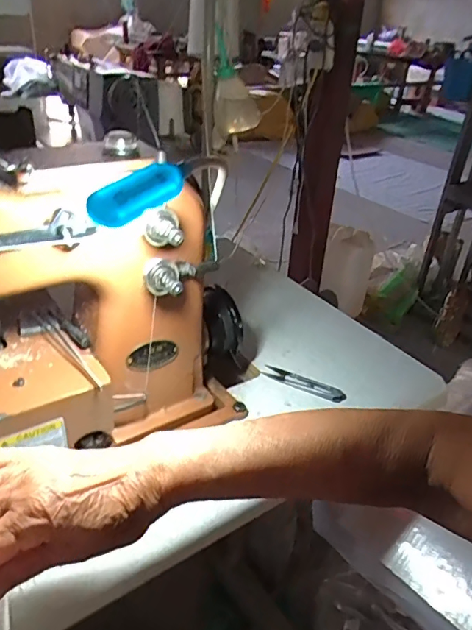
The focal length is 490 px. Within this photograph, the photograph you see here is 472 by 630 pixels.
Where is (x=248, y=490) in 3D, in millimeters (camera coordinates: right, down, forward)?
(8, 123, 342)

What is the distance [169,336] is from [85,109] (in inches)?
50.66

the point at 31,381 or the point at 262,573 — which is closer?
the point at 31,381

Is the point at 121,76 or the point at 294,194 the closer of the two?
the point at 121,76

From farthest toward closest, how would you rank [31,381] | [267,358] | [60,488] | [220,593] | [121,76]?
[121,76] → [220,593] → [267,358] → [31,381] → [60,488]

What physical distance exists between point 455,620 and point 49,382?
0.55 meters

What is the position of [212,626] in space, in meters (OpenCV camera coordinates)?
(-0.047, 0.634, 0.997)

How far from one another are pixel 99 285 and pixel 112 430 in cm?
16.2

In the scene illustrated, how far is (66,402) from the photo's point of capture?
425 millimetres

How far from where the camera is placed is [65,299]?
543 millimetres

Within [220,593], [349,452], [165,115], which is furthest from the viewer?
[165,115]

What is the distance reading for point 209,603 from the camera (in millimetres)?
1011

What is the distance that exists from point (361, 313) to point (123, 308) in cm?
178.5

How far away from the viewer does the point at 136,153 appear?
0.42 m

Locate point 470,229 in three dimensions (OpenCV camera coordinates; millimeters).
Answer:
(931, -338, 1946)

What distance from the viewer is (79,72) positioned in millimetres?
1555

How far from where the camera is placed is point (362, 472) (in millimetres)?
342

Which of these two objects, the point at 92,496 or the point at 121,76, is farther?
the point at 121,76

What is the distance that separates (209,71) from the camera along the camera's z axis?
2.551 ft

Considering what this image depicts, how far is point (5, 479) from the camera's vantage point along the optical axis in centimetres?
30.4

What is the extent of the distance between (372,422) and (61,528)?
0.22 metres

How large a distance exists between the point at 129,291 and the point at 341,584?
81.4 centimetres

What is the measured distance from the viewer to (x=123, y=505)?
308 mm
